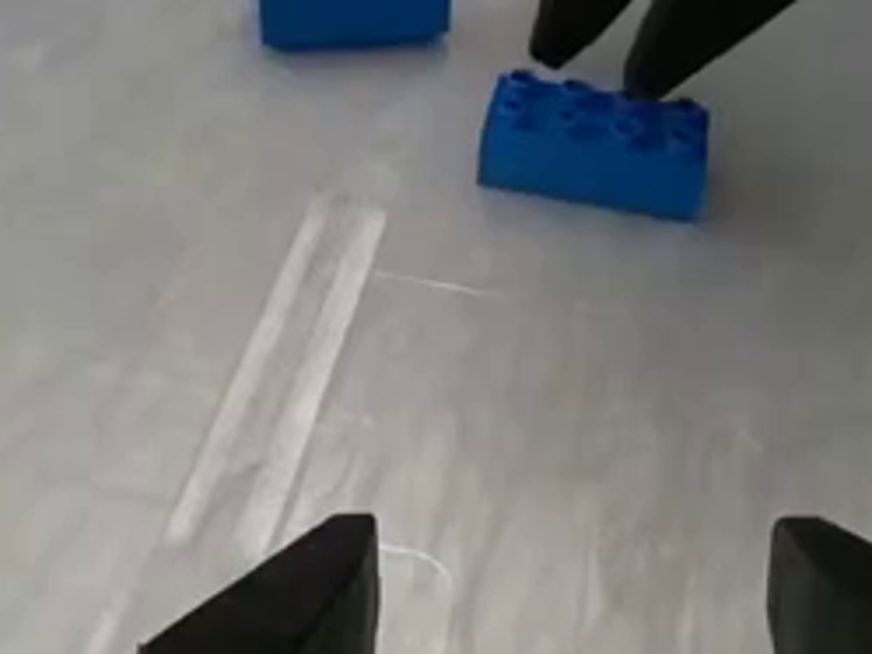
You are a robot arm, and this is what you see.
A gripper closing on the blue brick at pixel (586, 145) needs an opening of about 0.032 meters.
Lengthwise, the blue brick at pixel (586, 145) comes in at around 0.063 meters.
